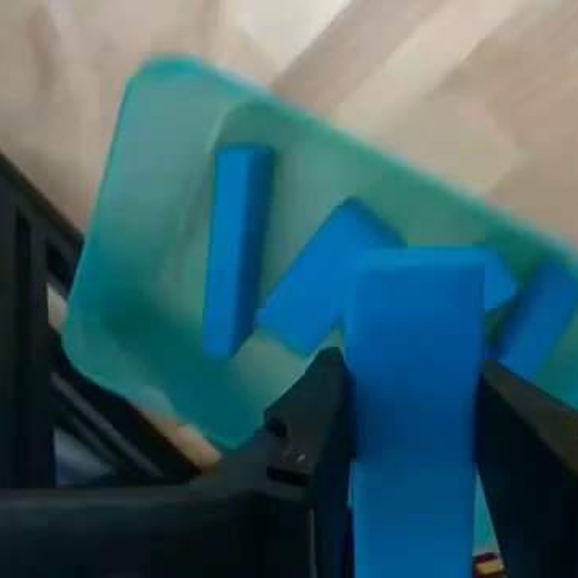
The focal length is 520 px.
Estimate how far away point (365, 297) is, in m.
0.092
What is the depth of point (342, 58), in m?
0.211
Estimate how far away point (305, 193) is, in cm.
23.1
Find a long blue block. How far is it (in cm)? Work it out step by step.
Position in the image: (540, 318)
Opposite edges: (515, 304), (560, 334)
Span in pixels = sqrt((560 - 515)**2 + (334 - 304)**2) = 54 px
Actual span ~ 2.2 cm
Distance from the camera = focal length * actual span / span in pixels = 520 * 2.2 / 54 = 21.2 cm
